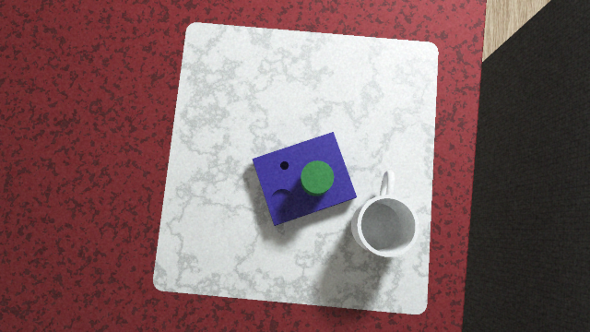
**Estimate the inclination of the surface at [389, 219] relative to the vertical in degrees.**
90

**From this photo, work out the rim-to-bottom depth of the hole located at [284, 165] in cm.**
1.6

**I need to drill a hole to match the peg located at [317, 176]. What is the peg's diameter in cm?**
4.3

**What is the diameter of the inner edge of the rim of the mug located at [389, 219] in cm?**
6.8

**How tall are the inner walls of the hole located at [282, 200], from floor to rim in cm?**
0.6

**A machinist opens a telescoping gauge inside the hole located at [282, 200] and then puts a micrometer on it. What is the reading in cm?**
3.3

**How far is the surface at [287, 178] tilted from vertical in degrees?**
90

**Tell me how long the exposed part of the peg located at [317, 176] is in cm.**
4.4

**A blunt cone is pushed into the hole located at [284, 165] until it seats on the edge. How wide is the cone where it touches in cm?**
1.2

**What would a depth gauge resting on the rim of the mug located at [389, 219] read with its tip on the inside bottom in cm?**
7.2

